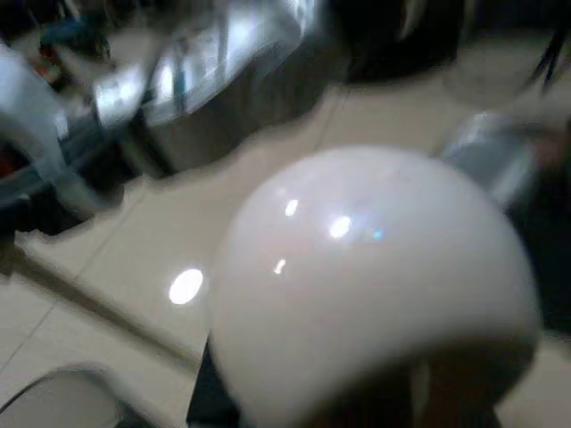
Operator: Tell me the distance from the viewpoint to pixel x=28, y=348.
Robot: 86.7 cm
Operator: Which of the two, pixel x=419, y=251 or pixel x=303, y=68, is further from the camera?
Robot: Pixel x=303, y=68
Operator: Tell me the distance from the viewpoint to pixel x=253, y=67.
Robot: 21.9 cm
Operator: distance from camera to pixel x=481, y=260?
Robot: 6.8 cm
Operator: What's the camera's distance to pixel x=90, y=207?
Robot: 24.6 cm
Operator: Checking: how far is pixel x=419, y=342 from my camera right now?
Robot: 6.3 cm
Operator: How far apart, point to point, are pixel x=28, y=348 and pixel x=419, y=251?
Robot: 107.4 cm
